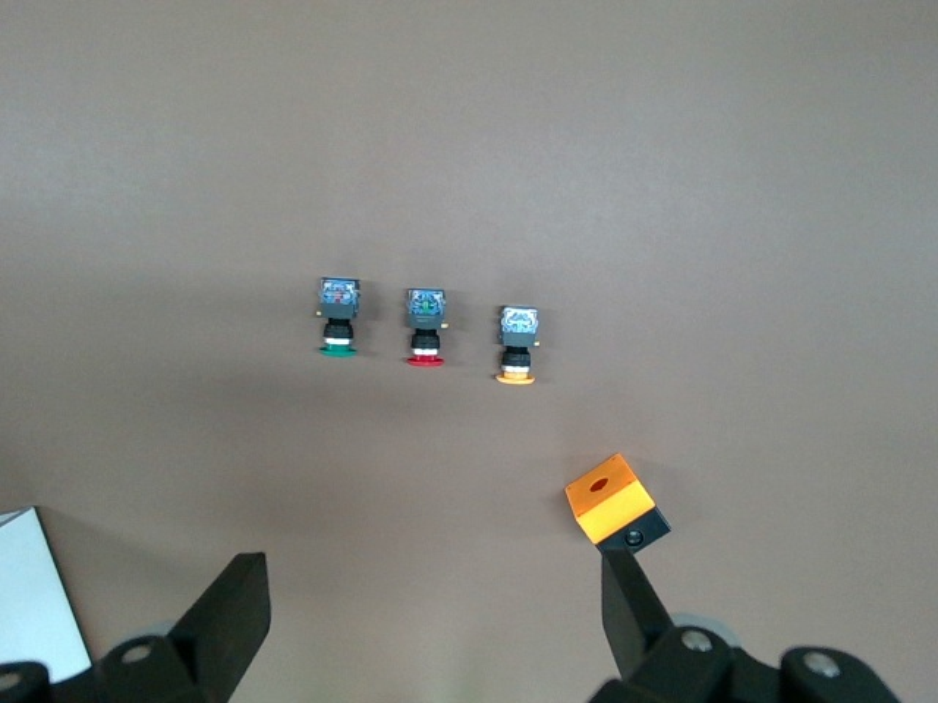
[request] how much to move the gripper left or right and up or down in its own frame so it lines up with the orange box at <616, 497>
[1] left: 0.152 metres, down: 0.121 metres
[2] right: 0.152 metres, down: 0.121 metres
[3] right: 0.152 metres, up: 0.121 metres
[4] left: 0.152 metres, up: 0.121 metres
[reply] 2
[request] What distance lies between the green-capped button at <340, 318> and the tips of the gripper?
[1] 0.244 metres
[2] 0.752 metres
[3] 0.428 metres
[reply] 3
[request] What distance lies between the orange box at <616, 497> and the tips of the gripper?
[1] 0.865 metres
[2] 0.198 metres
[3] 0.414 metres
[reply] 3
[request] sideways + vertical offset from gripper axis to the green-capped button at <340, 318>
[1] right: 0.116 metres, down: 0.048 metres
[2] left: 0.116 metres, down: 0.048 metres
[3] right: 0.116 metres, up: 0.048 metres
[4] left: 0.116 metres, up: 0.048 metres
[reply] 4
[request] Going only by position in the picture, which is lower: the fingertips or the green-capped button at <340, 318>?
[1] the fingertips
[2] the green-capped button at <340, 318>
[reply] 1
